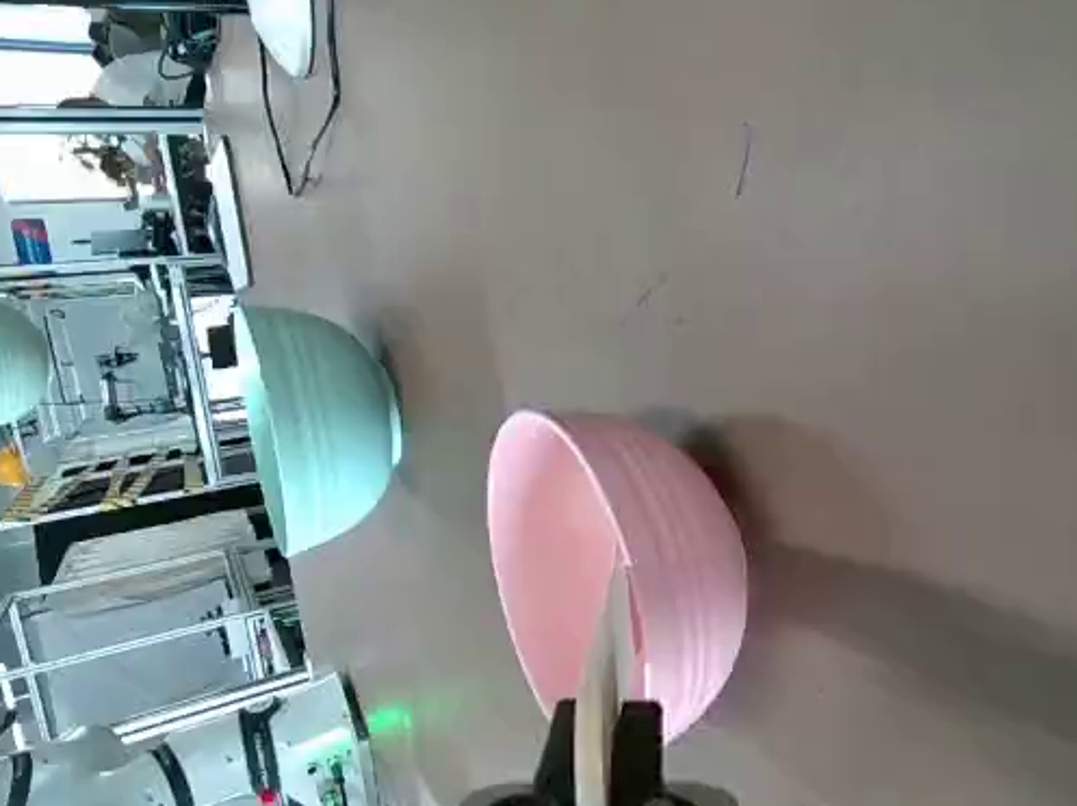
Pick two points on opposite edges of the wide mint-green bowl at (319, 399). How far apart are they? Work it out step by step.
Physical span ≈ 16.4 cm
Edges: (308, 315), (341, 534)
Span in pixels = √((341 - 308)² + (534 - 315)²) = 221 px
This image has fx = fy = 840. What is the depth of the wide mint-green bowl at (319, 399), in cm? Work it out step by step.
Depth = focal length · physical span / span in pixels = 840 · 16.4 / 221 = 62.3 cm
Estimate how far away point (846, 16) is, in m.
0.199
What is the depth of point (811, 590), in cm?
24.9
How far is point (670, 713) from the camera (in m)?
0.235
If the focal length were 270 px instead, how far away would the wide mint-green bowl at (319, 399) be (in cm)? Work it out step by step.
Depth = focal length · physical span / span in pixels = 270 · 16.4 / 221 = 20.0 cm
